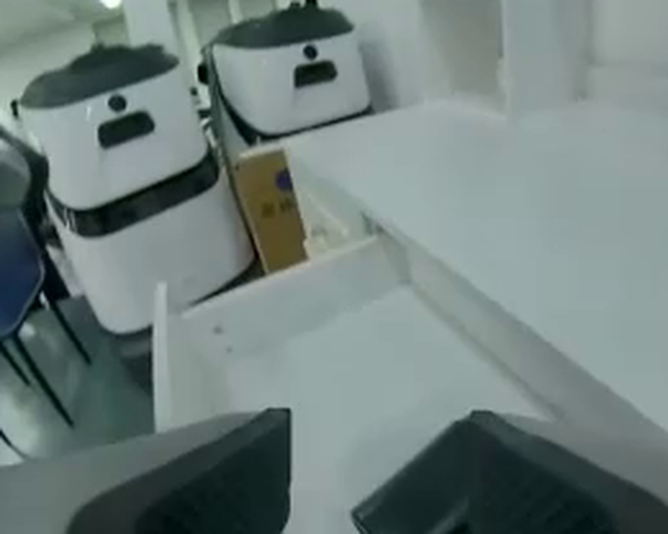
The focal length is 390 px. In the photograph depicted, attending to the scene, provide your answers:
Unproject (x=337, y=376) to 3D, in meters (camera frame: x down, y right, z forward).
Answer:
(0.120, 0.003, 0.421)

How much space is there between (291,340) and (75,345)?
149.7cm

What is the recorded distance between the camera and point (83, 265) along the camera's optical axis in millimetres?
1127

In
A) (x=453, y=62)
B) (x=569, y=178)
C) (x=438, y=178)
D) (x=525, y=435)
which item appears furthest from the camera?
(x=453, y=62)

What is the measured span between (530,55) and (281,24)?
3.004 ft

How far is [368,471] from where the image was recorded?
1.068 feet

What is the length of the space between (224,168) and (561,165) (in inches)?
47.21

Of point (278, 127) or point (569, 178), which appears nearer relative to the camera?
point (569, 178)

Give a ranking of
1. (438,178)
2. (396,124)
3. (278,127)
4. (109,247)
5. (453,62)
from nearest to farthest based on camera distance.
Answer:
(438,178) < (396,124) < (453,62) < (109,247) < (278,127)

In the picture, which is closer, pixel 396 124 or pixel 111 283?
pixel 396 124

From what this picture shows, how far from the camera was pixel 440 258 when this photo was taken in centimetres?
33.9

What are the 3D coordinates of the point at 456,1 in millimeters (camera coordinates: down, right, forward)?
(-611, 273, 735)

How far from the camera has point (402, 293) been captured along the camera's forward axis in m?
0.50

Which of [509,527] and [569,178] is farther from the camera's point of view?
[569,178]

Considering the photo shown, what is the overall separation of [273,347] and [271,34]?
1120mm

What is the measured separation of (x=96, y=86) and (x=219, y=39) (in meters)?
0.53

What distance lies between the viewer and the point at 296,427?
1.241ft

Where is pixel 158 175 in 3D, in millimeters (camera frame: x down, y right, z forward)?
(-263, -533, 1102)

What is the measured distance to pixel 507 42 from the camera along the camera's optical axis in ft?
1.79

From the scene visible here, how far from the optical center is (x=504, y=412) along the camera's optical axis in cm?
33.6

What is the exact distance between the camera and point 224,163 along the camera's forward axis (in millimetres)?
1382

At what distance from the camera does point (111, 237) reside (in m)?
1.09

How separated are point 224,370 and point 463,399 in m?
0.27
